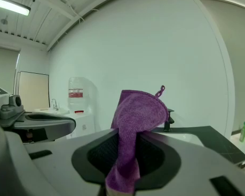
Input: Report the depth value at the cloth seen at (135, 122). Measure in centimetres. Round it. Just the number.
Output: 10
Input: the camera and the spot at (105, 133) more than 4 centimetres apart?
Output: Yes
Input: What is the Euclidean distance between the spot at (61, 38) and the spot at (105, 133) in centimetres? Round it. Just the number.
Output: 300
Input: Please estimate how far the cloth seen at (135, 122) lies from the spot at (186, 44). Measure in centimetres. Round it. Just the number.
Output: 91
Input: Check if the spot at (176, 47) is closer to camera than the spot at (66, 96).
Output: Yes
Input: For this image, determine the depth of the spot at (123, 147). Measure in centimetres. Round it. Just the number.
Output: 10
Input: What is the distance between the camera and the spot at (186, 44) in centimetres? Round it. Just the number.
Output: 54
Input: Compute the norm of the vector from the spot at (66, 96) to the spot at (134, 106). Measure in centimetres. Round it. Just the number.
Output: 176
